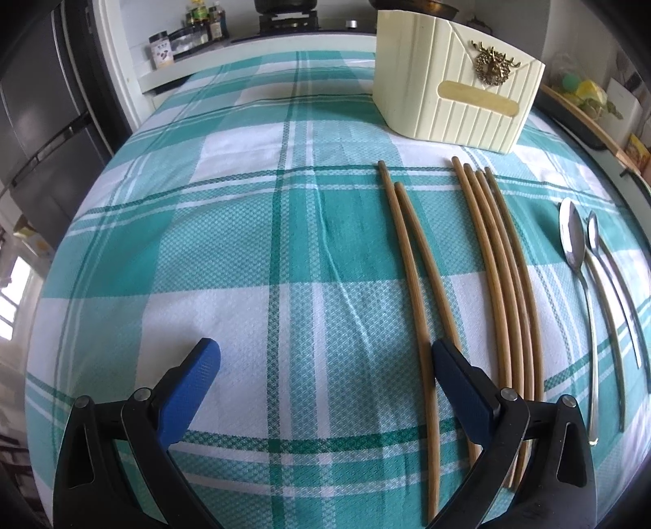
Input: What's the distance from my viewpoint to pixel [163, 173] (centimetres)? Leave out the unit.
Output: 19.0
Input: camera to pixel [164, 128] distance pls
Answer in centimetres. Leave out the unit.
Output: 25.5
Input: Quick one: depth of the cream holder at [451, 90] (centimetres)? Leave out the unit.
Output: 15.6
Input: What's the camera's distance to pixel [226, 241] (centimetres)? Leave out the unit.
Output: 14.6
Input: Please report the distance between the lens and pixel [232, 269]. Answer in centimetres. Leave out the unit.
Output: 13.4
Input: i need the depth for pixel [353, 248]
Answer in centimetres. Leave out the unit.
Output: 14.1
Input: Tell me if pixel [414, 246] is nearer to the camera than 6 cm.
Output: no
